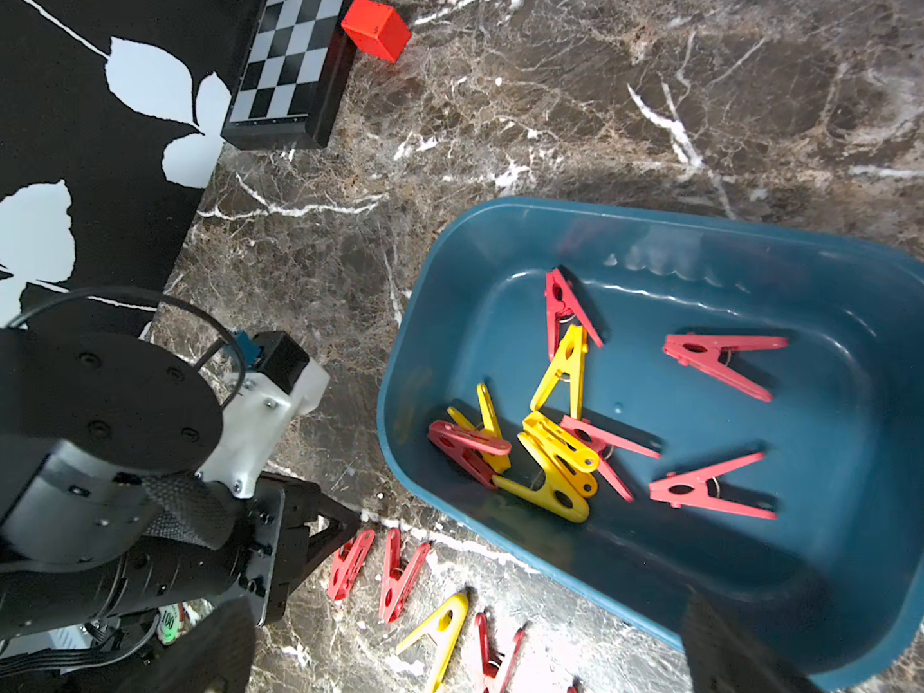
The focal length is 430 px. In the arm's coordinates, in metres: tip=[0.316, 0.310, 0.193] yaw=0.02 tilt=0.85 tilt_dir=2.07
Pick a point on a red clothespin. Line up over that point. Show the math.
Red clothespin: at (696, 351)
Spot straight below the gripper: (603, 548)
Error right in the picture ≈ 0.056 m
Error up in the picture ≈ 0.099 m
Picture right, in the arm's axes = (cos(yaw), sin(yaw)) = (cos(0.02), sin(0.02)) = (1.000, 0.020)
Picture up, in the arm's axes = (-sin(yaw), cos(yaw)) = (-0.020, 1.000)
Move = error right * picture right + error up * picture up = 0.056 * (1.000, 0.020) + 0.099 * (-0.020, 1.000) = (0.054, 0.100) m
Target = tip + move = (0.316, 0.310) + (0.054, 0.100) = (0.370, 0.410) m
Length of the move = sqrt(0.054^2 + 0.100^2) = 0.114 m
Lined up already (within 0.02 m)? 0.114 >= 0.02, so no
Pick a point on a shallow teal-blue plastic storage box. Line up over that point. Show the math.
Shallow teal-blue plastic storage box: at (867, 431)
Spot straight below the gripper: (603, 548)
Error right in the picture ≈ 0.122 m
Error up in the picture ≈ 0.054 m
Picture right, in the arm's axes = (cos(yaw), sin(yaw)) = (cos(0.02), sin(0.02)) = (1.000, 0.020)
Picture up, in the arm's axes = (-sin(yaw), cos(yaw)) = (-0.020, 1.000)
Move = error right * picture right + error up * picture up = 0.122 * (1.000, 0.020) + 0.054 * (-0.020, 1.000) = (0.121, 0.056) m
Target = tip + move = (0.316, 0.310) + (0.121, 0.056) = (0.437, 0.366) m
Length of the move = sqrt(0.121^2 + 0.056^2) = 0.133 m
Lined up already (within 0.02 m)? 0.133 >= 0.02, so no
